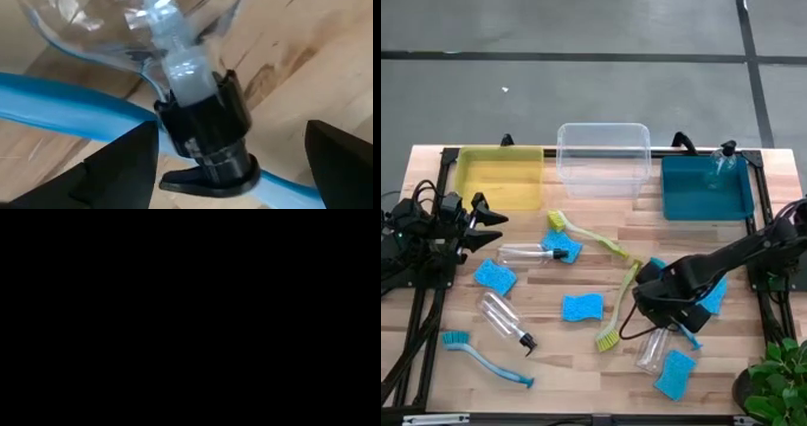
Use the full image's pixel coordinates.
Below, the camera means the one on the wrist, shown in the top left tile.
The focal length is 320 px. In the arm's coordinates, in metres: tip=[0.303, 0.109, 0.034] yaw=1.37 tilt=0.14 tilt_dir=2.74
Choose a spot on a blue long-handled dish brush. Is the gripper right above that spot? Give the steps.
Blue long-handled dish brush: pixel (16, 92)
Spot straight below the gripper: (238, 131)
Gap right in the image ≈ -0.085 m
Gap up in the image ≈ 0.008 m
Image right, in the arm's axes = (cos(yaw), sin(yaw)) = (cos(1.37), sin(1.37)) = (0.199, 0.980)
Image up, in the arm's axes = (-sin(yaw), cos(yaw)) = (-0.980, 0.199)
Move = gap right × image right + gap up × image up = -0.085 × (0.199, 0.980) + 0.008 × (-0.980, 0.199) = (-0.025, -0.082) m
Goal = tip + move = (0.303, 0.109) + (-0.025, -0.082) = (0.278, 0.027) m
Length of the move = √((-0.025)² + (-0.082)²) = 0.086 m
Lined up (within 0.02 m)? 0.086 ≥ 0.02, so no
